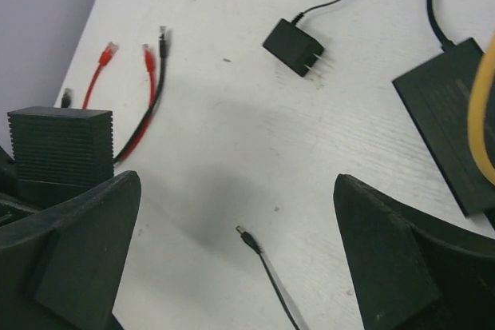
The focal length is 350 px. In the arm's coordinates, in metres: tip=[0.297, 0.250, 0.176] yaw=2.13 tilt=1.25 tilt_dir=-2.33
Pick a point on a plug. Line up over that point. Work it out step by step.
Plug: at (294, 46)
Going straight down, the gripper lands at: (364, 209)
Error right in the picture: about -0.042 m
Error up in the picture: about 0.150 m
Picture right, in the arm's axes = (cos(yaw), sin(yaw)) = (cos(2.13), sin(2.13)) = (-0.531, 0.848)
Picture up, in the arm's axes = (-sin(yaw), cos(yaw)) = (-0.848, -0.531)
Move = error right * picture right + error up * picture up = -0.042 * (-0.531, 0.848) + 0.150 * (-0.848, -0.531) = (-0.105, -0.115) m
Goal = tip + move = (0.297, 0.250) + (-0.105, -0.115) = (0.192, 0.135) m
Length of the move = sqrt((-0.105)^2 + (-0.115)^2) = 0.156 m
Already lined up (within 0.02 m)? 0.156 >= 0.02, so no
